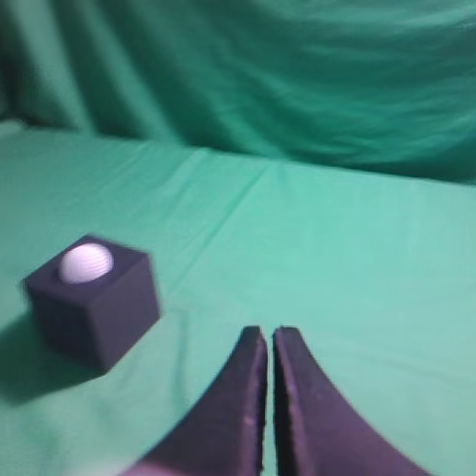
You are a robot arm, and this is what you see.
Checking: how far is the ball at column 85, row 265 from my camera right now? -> I'd say 0.431 m.
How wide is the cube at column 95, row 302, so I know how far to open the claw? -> About 0.126 m, judging by the image.
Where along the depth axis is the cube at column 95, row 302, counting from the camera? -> About 0.406 m.
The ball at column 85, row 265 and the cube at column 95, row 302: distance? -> That's roughly 0.042 m.
